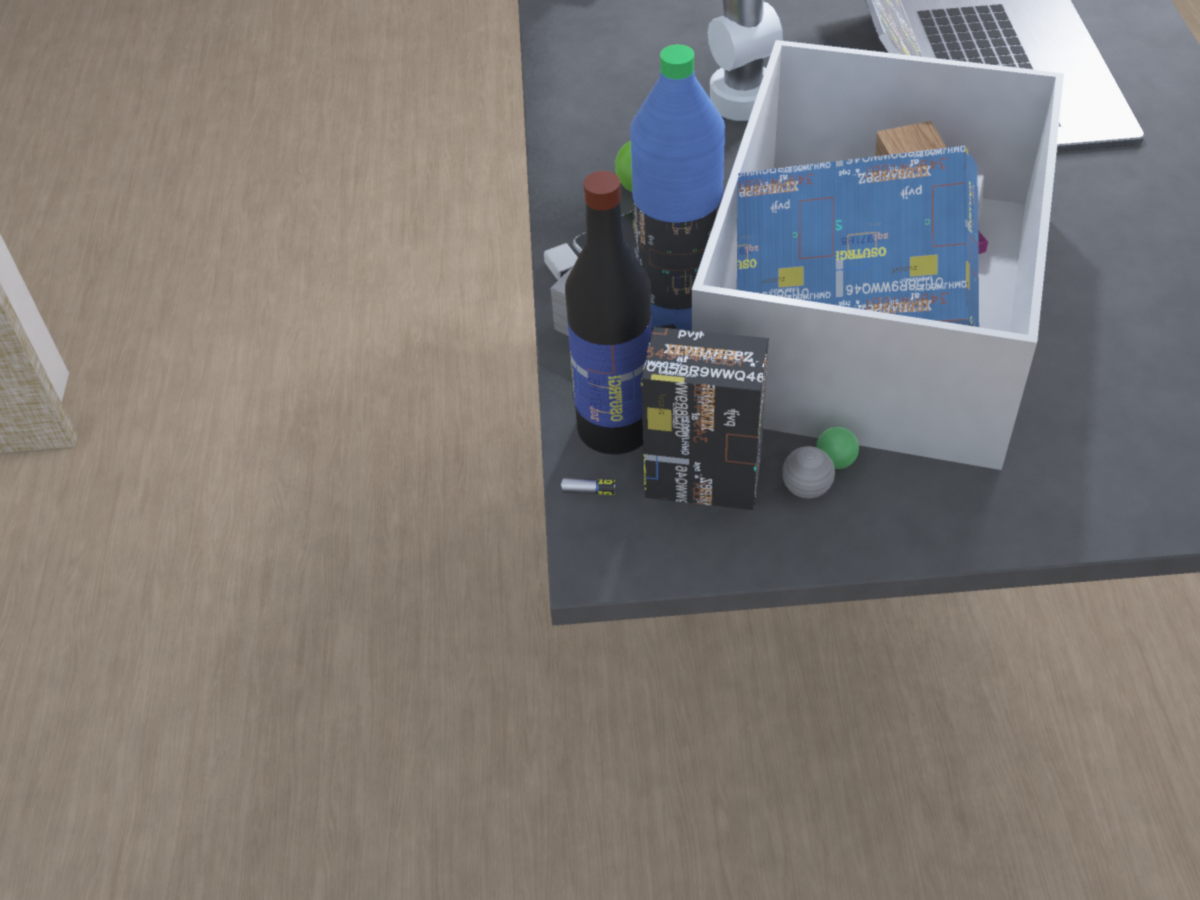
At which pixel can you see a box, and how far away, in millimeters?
(866,234), 1264 millimeters

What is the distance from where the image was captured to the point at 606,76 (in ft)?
5.684

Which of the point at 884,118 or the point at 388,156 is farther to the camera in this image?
the point at 388,156

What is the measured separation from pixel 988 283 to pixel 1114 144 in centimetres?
29.2

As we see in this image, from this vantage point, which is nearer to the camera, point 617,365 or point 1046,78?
point 617,365

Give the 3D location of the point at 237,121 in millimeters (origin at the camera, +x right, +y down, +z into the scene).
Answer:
(-815, -738, 3075)

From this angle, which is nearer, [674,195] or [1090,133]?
[674,195]

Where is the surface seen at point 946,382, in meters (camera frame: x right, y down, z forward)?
(0.310, -0.060, 1.226)

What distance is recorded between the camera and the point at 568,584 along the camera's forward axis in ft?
4.033

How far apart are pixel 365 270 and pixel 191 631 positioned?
865 millimetres

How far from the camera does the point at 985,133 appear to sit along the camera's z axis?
1478 mm

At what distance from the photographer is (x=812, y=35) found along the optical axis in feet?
5.809

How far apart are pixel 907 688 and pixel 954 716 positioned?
7.9 cm

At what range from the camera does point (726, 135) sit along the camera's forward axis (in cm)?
164.3

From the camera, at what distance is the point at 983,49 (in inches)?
67.36

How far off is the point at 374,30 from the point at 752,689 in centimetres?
198.9

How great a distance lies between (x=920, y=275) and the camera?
1.239 m

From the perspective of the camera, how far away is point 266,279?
2.727 metres
